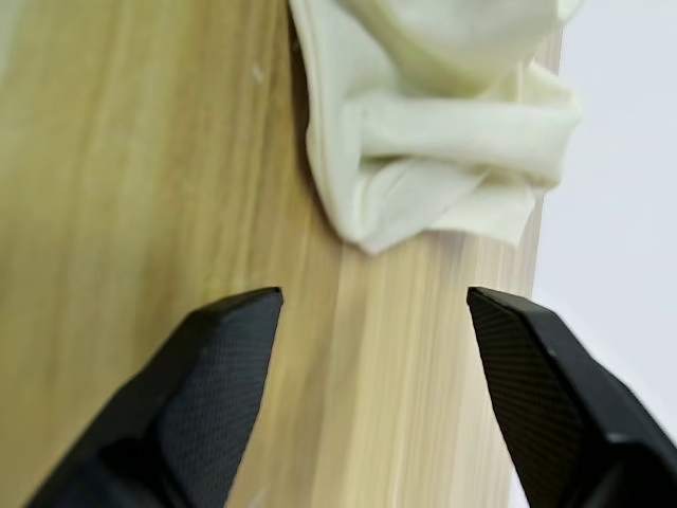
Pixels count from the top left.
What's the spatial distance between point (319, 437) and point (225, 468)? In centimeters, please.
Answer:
10.4 centimeters
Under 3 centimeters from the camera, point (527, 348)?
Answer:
No
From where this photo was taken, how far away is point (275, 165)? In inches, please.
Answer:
4.6 inches
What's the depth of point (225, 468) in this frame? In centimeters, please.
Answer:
6.8 centimeters
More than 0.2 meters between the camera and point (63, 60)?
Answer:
No
